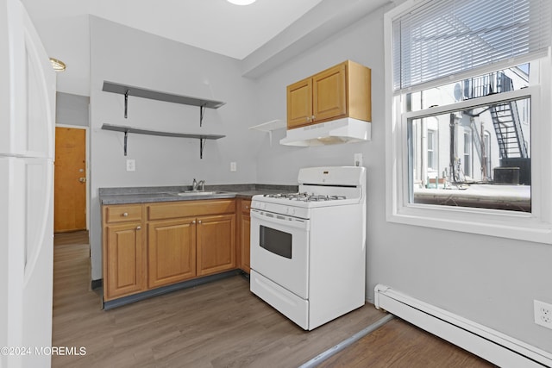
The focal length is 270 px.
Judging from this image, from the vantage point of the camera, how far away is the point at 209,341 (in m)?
1.73

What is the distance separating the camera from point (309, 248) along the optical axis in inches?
71.0

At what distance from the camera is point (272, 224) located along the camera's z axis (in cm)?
211

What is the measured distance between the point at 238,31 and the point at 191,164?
150 centimetres

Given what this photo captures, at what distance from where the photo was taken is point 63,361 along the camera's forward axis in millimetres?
1534

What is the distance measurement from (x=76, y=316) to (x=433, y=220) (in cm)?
263

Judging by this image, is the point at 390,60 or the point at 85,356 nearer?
the point at 85,356

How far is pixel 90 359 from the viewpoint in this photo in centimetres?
155

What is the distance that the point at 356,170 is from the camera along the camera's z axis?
217 cm

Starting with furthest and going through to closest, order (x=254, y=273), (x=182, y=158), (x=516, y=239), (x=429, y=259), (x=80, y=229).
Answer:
(x=80, y=229)
(x=182, y=158)
(x=254, y=273)
(x=429, y=259)
(x=516, y=239)

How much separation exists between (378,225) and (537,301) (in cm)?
97

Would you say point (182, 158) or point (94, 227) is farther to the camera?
point (182, 158)

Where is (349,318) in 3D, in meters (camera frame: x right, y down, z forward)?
(0.53, 0.97, 1.98)

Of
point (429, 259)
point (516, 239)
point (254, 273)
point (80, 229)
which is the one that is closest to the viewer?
point (516, 239)

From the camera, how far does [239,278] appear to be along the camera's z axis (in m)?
2.76

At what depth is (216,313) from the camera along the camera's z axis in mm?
2072

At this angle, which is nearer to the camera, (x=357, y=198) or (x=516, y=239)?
(x=516, y=239)

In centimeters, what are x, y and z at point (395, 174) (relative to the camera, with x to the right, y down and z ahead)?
(90, -7, 207)

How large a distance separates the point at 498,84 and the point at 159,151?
290cm

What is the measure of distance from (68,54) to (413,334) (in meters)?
4.55

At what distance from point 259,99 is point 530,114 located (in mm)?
2756

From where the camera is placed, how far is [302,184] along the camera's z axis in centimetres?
266

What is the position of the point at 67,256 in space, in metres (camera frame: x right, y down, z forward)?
(-2.68, 0.93, 3.51)
